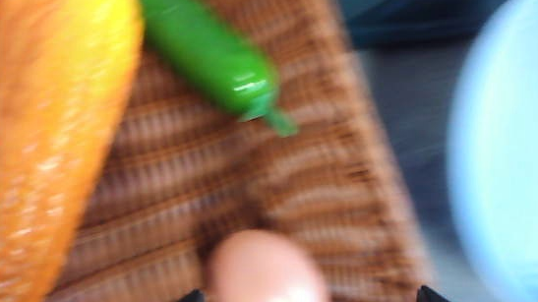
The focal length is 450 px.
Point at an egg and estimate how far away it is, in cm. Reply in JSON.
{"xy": [269, 286], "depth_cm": 18.5}
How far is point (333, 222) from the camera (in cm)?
21.7
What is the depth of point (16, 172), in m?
0.137
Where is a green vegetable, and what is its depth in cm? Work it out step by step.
Location: (213, 57)
Endpoints: (178, 69), (220, 21)
Size in pixels = sqrt((220 - 178)^2 + (69 - 21)^2) = 64 px
Physical size ≈ 2.7 cm
Depth = focal length * physical size / size in pixels = 450 * 2.7 / 64 = 19.0 cm
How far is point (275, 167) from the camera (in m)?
0.225
